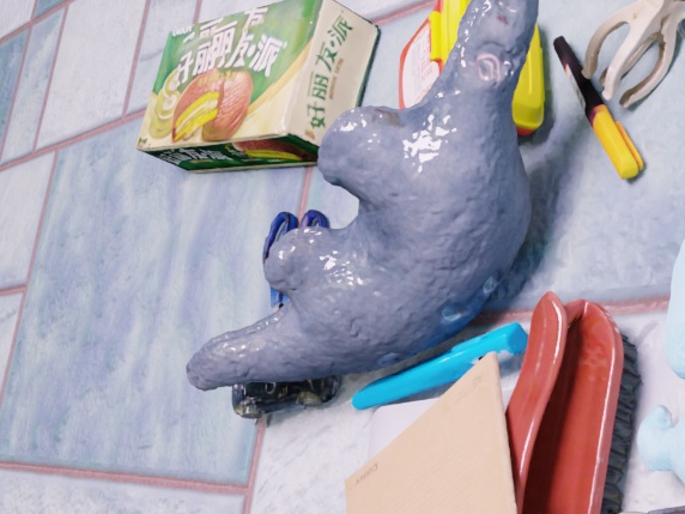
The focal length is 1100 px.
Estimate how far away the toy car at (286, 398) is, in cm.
79.2
